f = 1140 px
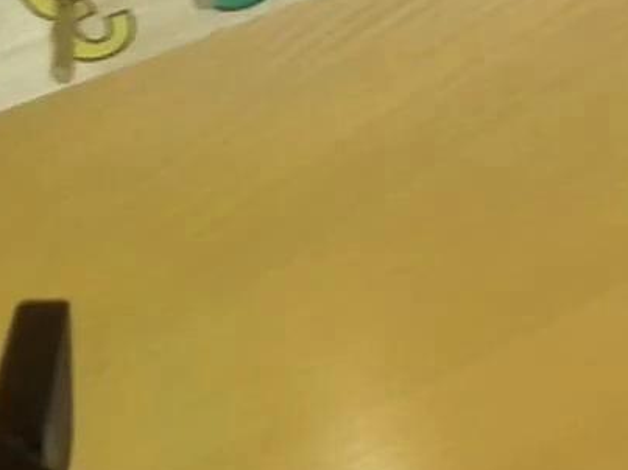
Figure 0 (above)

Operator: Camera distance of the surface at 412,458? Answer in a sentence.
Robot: It's 54.5 cm away.
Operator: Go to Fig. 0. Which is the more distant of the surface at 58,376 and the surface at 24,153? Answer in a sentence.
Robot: It would be the surface at 24,153.
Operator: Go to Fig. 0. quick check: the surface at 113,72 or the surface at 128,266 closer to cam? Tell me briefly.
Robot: The surface at 113,72, I think.
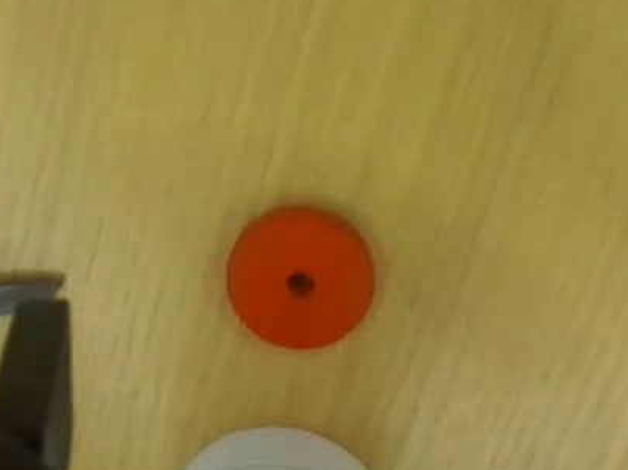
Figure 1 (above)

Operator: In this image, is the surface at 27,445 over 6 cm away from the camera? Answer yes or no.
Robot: yes
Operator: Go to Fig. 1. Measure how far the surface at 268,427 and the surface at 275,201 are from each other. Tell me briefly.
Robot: Estimated: 6.5 cm.
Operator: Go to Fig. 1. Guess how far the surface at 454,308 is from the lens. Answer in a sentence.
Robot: It's roughly 30.3 cm from the lens.
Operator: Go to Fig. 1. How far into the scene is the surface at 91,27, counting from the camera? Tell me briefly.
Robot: Somewhere near 27.5 cm.
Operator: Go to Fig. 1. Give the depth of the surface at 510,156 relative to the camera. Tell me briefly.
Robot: Looks like 28.8 cm.
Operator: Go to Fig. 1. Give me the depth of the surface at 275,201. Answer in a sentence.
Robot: The surface at 275,201 sits about 29.2 cm away.
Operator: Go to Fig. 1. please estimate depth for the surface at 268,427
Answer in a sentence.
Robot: I'd say 31.6 cm.
